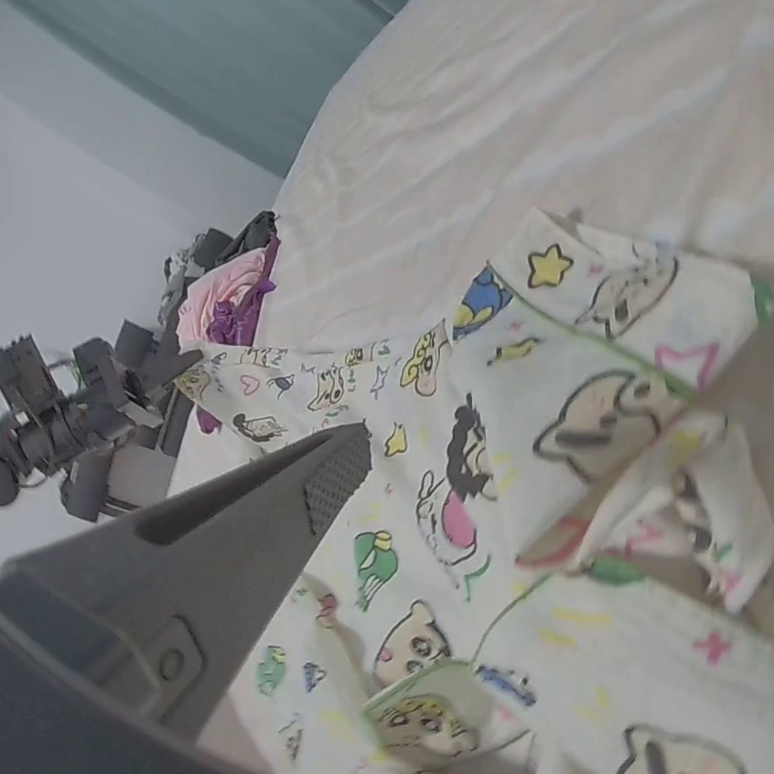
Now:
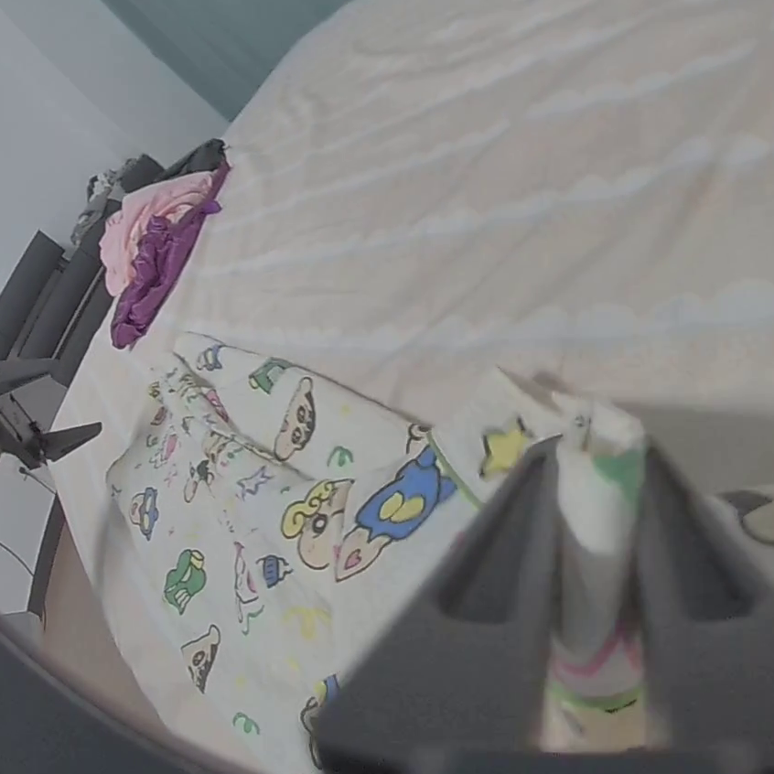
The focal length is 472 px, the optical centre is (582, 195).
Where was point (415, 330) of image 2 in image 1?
[424, 433]
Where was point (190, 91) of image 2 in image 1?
[246, 161]
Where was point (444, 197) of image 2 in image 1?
[441, 281]
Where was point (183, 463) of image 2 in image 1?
hidden
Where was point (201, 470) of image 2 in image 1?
hidden
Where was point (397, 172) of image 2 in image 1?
[404, 251]
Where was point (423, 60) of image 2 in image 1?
[423, 117]
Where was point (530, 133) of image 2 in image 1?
[510, 204]
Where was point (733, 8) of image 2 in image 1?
[701, 21]
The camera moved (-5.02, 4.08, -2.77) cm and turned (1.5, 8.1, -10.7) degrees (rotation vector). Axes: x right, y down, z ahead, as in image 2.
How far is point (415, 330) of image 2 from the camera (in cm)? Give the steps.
In image 1: (424, 433)
Lens distortion: too large to triangulate
Depth by eye ≈ 24.1 cm
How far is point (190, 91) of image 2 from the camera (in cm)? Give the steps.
In image 1: (246, 161)
Lens distortion: too large to triangulate
Depth by eye ≈ 213.4 cm
